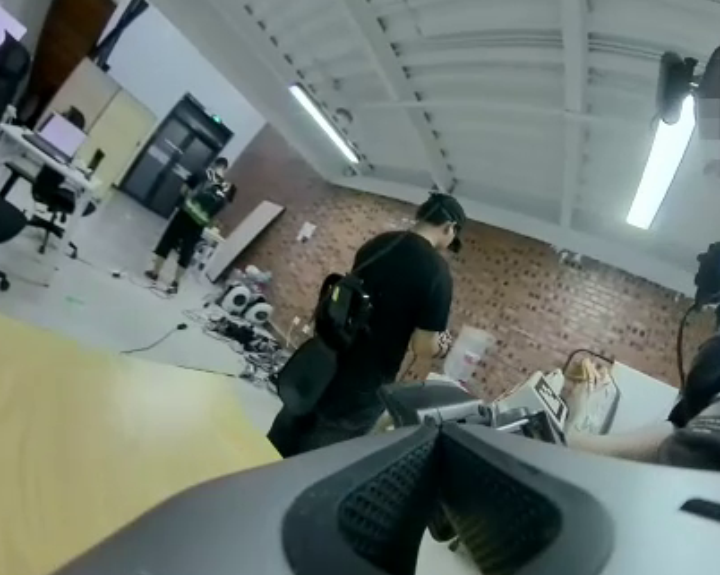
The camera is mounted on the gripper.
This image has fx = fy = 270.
- Please tell me the depth of the surface at (568,129) as seen from the camera. Round it.
- The surface at (568,129) sits about 1.3 m away.
- Next, the distance between the brick wall at pixel (572,292) and the surface at (654,317). Round it.
- About 0.8 m apart.
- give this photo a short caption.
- a tilted view of a person in a black t-shirt and cap working in a room, with another person standing further back.
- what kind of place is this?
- an indoor workshop or office space
- So how much further back is the surface at (287,190) than the brick wall at pixel (572,292), then? Round it.
- 3.5 m farther.
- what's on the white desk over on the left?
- an open laptop
